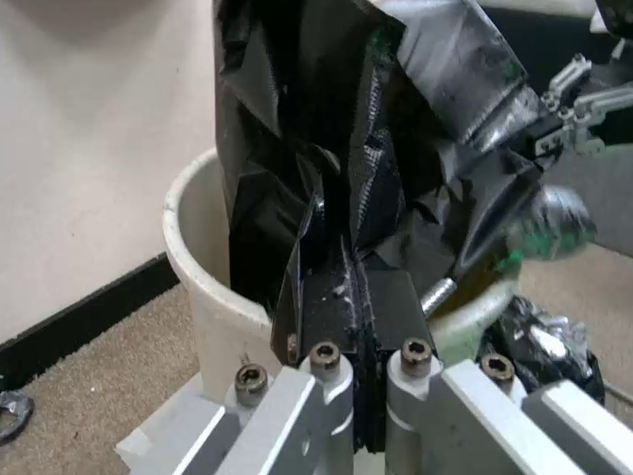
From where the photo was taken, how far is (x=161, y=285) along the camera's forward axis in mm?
634

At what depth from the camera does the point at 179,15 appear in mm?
547

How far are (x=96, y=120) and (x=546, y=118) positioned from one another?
508mm

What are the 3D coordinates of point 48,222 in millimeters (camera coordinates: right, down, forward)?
(-333, -14, 484)

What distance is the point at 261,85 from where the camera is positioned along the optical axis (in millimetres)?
172

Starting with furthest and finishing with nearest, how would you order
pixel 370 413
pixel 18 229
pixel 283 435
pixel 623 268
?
1. pixel 623 268
2. pixel 18 229
3. pixel 370 413
4. pixel 283 435

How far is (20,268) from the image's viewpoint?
47.2 cm

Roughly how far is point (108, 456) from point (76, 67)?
1.128 feet

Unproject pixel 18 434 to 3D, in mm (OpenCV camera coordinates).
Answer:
(-346, 172, 453)

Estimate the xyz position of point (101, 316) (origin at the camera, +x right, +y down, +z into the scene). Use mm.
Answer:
(-311, 86, 565)

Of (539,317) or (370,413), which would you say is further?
(539,317)

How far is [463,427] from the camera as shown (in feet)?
0.267

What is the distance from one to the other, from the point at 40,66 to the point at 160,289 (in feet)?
0.969

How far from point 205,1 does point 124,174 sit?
22.4cm

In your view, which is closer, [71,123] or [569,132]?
[569,132]

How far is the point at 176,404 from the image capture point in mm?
500

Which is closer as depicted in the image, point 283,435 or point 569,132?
point 283,435

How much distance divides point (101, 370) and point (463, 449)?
1.834ft

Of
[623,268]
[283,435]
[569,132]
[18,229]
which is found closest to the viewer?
[283,435]

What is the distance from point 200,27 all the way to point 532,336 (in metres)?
0.582

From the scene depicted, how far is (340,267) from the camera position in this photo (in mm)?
145

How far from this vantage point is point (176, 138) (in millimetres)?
596

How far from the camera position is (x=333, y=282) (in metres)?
0.138
